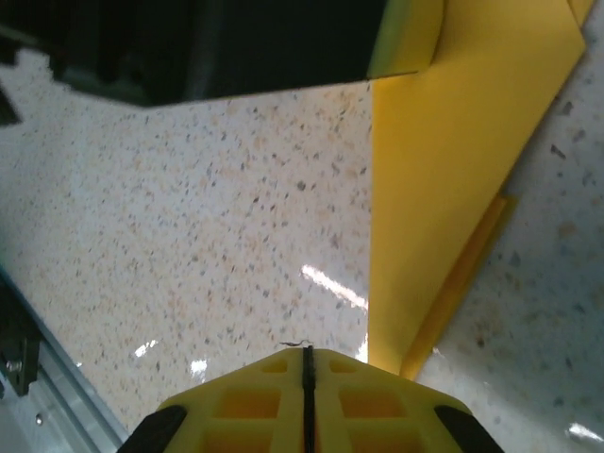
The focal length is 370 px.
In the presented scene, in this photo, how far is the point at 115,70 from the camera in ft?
0.21

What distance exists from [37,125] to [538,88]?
31.6 cm

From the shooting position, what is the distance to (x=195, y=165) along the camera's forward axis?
17.0cm

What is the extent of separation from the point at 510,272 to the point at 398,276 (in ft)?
0.10

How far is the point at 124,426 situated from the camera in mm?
231

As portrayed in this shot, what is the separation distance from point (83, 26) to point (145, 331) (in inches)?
7.05

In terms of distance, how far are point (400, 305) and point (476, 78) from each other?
6.8 cm

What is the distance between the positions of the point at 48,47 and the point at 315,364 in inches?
3.05

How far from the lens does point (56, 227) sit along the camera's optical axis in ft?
0.88

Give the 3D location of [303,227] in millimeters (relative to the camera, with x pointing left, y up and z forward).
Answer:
(0, 1, 137)

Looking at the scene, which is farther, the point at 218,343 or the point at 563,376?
the point at 218,343

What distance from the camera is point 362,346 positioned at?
4.98 inches

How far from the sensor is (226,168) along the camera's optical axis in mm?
158

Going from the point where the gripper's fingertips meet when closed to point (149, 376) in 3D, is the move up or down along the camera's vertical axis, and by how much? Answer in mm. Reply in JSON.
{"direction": "down", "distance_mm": 48}

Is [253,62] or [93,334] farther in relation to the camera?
[93,334]

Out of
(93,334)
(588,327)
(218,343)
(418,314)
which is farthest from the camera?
(93,334)

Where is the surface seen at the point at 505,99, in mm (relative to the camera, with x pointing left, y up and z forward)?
(-52, 34, 94)

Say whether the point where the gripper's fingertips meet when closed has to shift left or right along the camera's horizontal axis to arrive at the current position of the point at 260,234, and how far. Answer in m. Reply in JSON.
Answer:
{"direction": "left", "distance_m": 0.018}

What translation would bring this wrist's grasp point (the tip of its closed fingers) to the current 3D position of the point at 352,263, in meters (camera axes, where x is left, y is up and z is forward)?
(-0.015, 0.023, 0.033)

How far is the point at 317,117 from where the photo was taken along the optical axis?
12.9 centimetres

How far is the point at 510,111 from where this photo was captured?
0.09 meters

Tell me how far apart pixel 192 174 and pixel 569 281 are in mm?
147

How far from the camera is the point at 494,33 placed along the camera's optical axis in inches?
3.70

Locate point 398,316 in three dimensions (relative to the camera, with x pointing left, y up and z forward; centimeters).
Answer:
(-3.0, -2.7, 11.6)

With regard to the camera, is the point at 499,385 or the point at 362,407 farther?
the point at 499,385

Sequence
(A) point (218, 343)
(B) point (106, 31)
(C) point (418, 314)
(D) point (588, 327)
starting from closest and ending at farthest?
(B) point (106, 31) < (D) point (588, 327) < (C) point (418, 314) < (A) point (218, 343)

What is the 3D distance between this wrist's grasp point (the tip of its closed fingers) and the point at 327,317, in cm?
4.2
